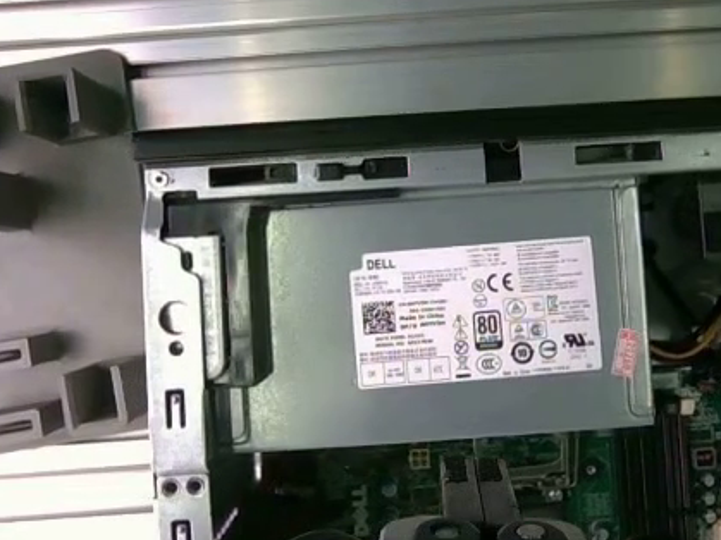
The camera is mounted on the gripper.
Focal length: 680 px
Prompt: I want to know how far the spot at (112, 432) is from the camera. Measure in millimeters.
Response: roughly 351 millimeters

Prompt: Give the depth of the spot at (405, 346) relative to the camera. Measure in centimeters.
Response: roughly 21.6 centimeters

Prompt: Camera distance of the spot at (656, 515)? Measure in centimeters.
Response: roughly 34.3 centimeters

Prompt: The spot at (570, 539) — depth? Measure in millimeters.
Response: roughly 113 millimeters

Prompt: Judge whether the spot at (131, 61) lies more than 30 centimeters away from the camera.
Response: yes

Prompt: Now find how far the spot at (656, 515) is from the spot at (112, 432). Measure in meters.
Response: roughly 0.277 meters

